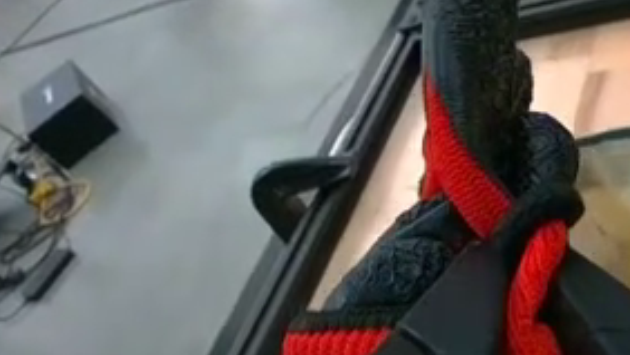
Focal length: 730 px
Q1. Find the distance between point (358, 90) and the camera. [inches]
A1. It's roughly 91.0 in from the lens.

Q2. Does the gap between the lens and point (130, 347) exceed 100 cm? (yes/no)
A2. yes

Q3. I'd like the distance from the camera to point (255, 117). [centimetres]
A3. 258.4 cm or so.

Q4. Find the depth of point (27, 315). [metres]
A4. 2.529 m from the camera.

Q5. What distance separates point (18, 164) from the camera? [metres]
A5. 3.212 m or so.

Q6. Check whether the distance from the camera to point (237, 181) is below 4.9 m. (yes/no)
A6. yes

